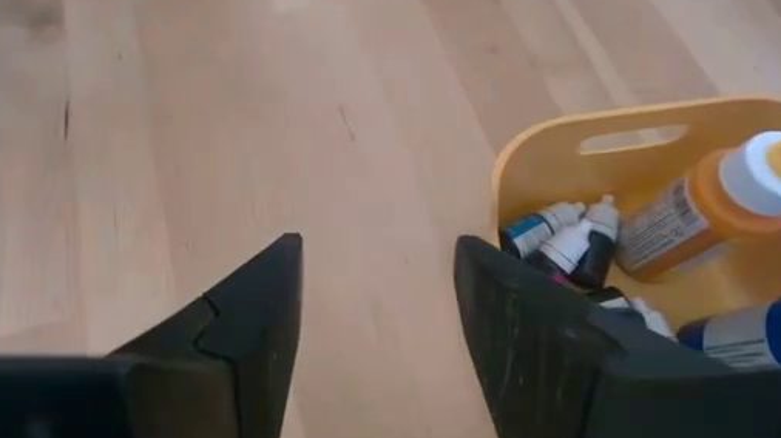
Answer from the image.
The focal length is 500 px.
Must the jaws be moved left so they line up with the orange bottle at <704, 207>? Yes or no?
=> no
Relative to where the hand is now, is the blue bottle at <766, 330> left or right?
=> right
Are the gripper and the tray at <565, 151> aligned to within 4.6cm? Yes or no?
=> no
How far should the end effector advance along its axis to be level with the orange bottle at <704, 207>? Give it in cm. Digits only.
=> 7.7
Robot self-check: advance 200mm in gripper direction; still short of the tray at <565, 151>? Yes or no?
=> no
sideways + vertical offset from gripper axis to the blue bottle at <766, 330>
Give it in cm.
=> right: 14.7 / down: 5.8
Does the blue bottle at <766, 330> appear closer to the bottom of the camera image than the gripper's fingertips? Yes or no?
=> yes
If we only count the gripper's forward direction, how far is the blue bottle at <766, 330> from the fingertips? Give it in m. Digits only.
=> 0.054
